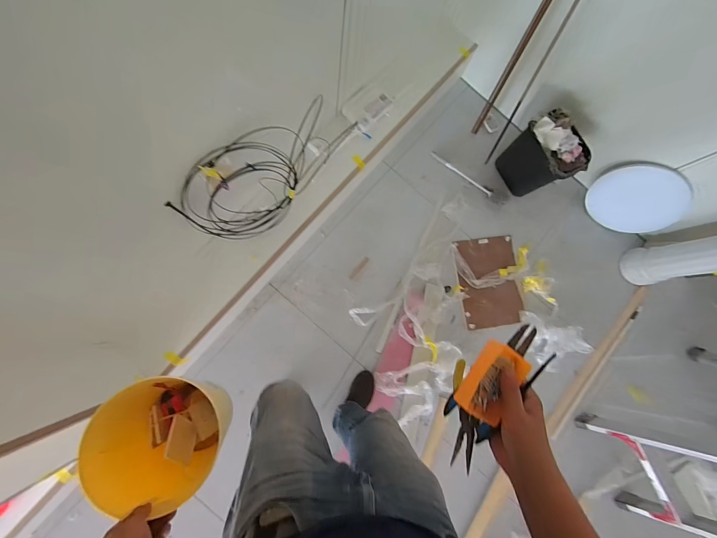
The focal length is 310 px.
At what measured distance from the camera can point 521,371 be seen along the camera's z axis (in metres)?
0.401

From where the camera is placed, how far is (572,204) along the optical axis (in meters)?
1.366

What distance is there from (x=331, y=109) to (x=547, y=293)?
1.161 m

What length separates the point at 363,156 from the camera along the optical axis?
1.259 metres

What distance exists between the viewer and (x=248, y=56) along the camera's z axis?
2.369ft

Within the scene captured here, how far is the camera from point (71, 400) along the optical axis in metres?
0.707

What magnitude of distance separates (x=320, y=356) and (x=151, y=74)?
107.9 cm

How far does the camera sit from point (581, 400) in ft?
4.122

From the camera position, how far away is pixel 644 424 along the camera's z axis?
1.169 m

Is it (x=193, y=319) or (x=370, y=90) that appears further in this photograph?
(x=370, y=90)

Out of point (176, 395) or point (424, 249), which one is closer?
point (176, 395)

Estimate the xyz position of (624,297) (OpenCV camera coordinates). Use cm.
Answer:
(114.9, 12.3, 133.4)

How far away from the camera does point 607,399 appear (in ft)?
4.200

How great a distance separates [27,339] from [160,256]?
31.0 centimetres

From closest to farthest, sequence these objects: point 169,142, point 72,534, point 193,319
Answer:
point 169,142 < point 193,319 < point 72,534

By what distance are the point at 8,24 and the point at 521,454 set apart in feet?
2.745

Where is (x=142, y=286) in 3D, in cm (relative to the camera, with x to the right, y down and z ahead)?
(-55.8, 4.5, 79.6)

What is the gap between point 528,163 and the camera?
3.995ft

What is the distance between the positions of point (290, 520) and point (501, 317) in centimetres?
116.9

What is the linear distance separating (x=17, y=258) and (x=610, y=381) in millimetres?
1853

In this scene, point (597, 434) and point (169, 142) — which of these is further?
point (597, 434)

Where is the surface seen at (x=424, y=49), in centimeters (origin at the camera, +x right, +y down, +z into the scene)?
(27.5, -90.9, 127.7)

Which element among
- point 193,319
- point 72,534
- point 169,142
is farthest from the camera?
point 72,534
